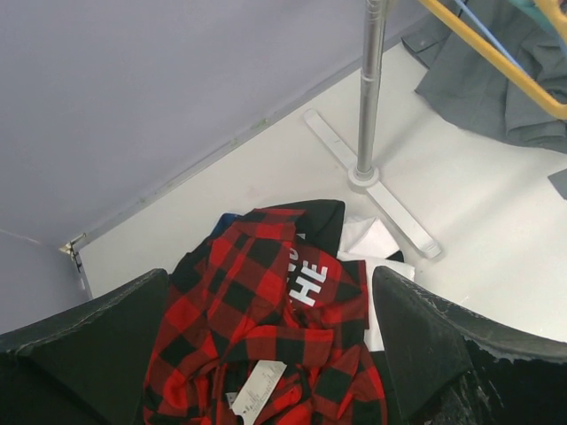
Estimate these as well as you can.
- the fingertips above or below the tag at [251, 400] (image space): above
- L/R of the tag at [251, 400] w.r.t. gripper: left
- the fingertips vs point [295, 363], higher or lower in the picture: higher
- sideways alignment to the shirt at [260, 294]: 2.7 centimeters left
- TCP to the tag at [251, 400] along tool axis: 3.5 centimeters
